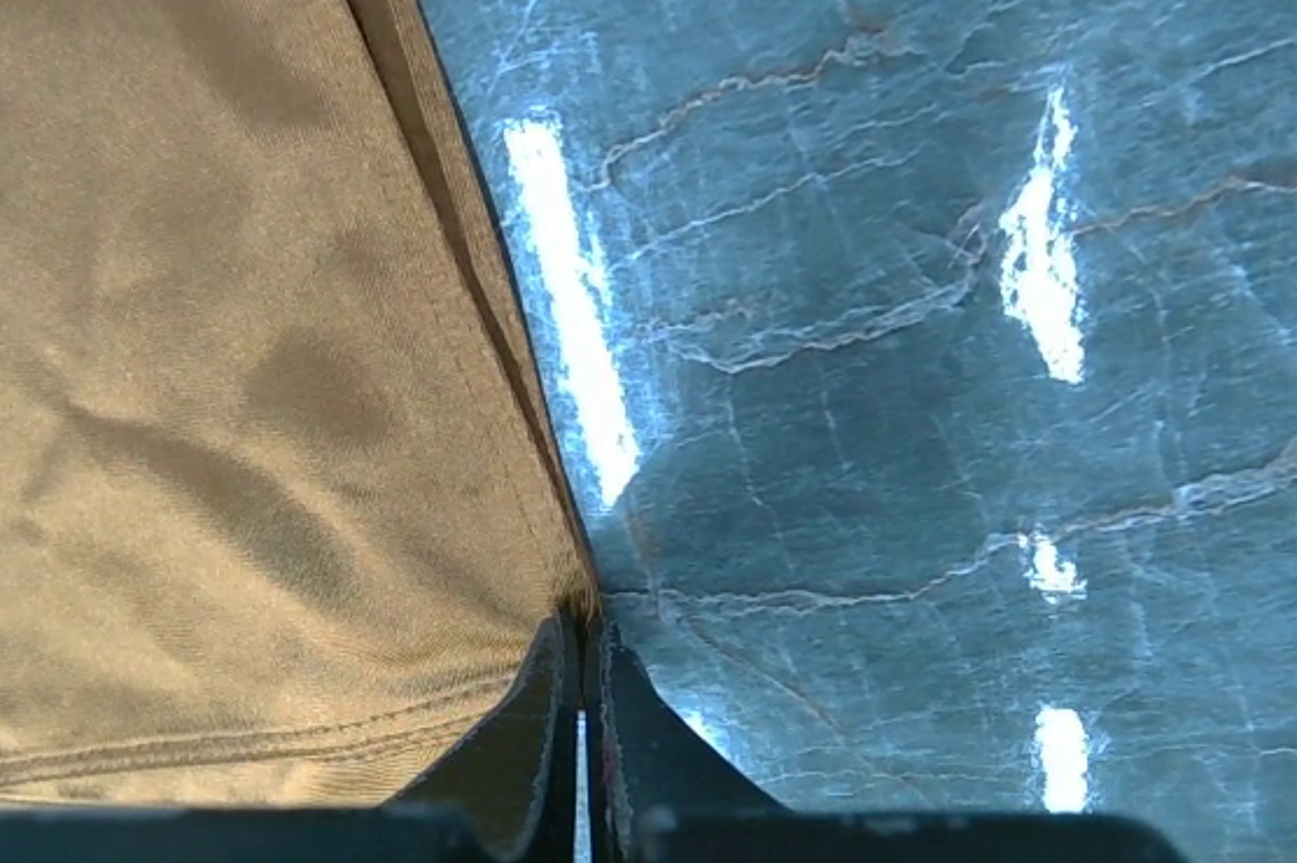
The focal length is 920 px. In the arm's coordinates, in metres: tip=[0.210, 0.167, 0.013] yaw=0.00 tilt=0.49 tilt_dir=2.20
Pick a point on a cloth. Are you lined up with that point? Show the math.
Cloth: at (215, 523)
Going straight down, the gripper lands at: (590, 632)
Gap right in the picture ~ -0.067 m
Gap up in the picture ~ 0.013 m
Picture right, in the arm's axes = (cos(yaw), sin(yaw)) = (cos(0.00), sin(0.00)) = (1.000, 0.000)
Picture up, in the arm's axes = (-sin(yaw), cos(yaw)) = (0.000, 1.000)
Move = gap right * picture right + gap up * picture up = -0.067 * (1.000, 0.000) + 0.013 * (0.000, 1.000) = (-0.067, 0.013) m
New position = tip + move = (0.210, 0.167) + (-0.067, 0.013) = (0.143, 0.180) m
Distance to move = sqrt((-0.067)**2 + 0.013**2) = 0.068 m
Lined up (within 0.02 m)? 0.068 >= 0.02, so no
